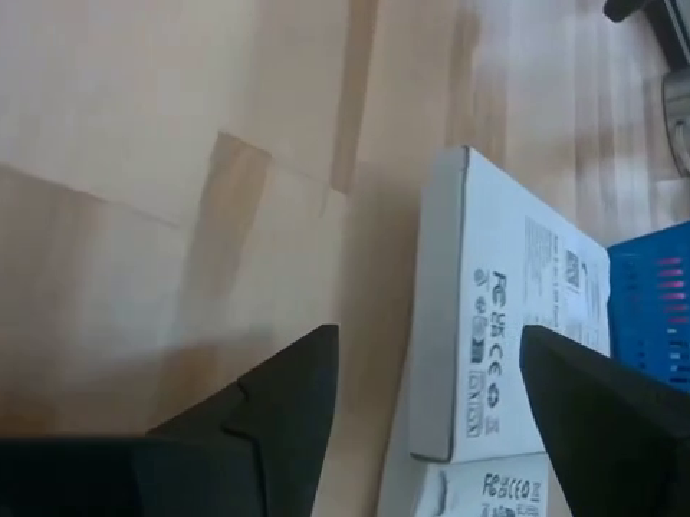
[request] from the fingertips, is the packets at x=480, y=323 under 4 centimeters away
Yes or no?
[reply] Yes.
